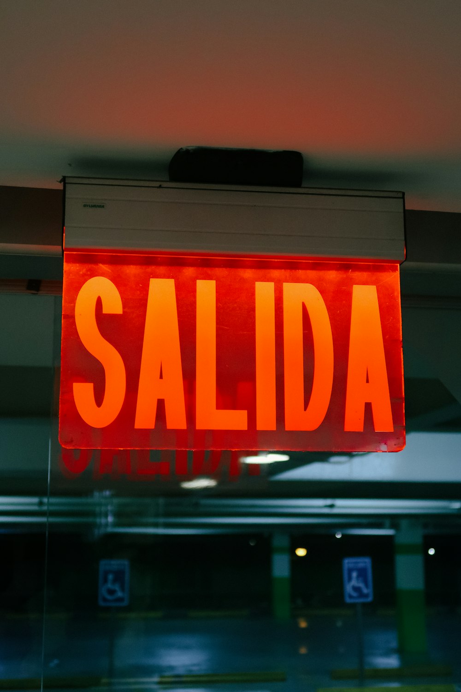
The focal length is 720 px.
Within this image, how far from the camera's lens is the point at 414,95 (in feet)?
4.41

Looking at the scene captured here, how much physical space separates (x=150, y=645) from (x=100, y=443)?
47.8 ft

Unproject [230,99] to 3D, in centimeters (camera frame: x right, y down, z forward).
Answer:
(0, -46, 136)

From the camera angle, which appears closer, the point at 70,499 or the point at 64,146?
the point at 64,146

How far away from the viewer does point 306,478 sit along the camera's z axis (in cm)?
1568

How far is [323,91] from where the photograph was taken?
133cm

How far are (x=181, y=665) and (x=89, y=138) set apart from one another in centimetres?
1166

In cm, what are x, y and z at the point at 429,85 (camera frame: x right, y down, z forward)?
(36, -48, 131)

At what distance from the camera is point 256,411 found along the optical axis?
1.37 meters

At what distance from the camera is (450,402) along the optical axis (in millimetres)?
11383

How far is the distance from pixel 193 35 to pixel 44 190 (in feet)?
2.35

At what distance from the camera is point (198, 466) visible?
11.7 meters

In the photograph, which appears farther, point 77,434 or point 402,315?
point 402,315

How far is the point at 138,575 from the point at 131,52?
1604cm

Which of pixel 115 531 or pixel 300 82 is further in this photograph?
pixel 115 531

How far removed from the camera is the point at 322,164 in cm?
157

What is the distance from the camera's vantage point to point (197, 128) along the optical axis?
1444 millimetres

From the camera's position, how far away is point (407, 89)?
1.33 m

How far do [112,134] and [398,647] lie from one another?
14059 millimetres

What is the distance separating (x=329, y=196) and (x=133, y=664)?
12.6 metres

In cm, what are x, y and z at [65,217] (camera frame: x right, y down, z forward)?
(-32, -25, 138)

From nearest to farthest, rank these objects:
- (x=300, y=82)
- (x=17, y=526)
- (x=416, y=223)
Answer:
1. (x=300, y=82)
2. (x=416, y=223)
3. (x=17, y=526)

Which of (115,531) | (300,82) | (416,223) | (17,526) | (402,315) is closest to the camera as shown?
(300,82)
